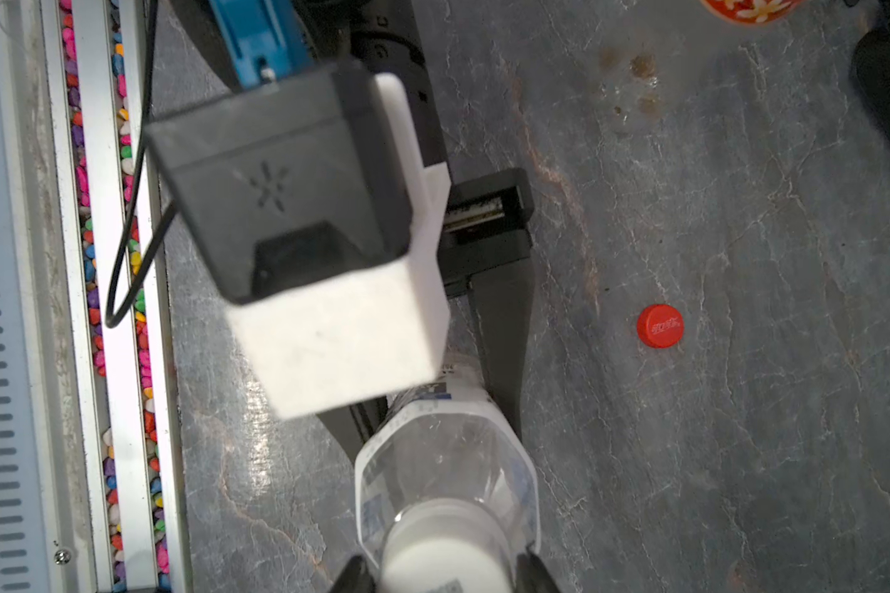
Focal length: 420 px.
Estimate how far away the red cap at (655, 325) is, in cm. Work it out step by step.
True span ≈ 3.2 cm
Edge pixels: (636, 325), (683, 325)
Span in the image = 683 - 636 = 47 px
Depth = focal length * true span / span in the image = 420 * 3.2 / 47 = 28.6 cm
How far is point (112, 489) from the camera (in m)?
0.295
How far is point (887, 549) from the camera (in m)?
0.326
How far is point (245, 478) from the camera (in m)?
0.293
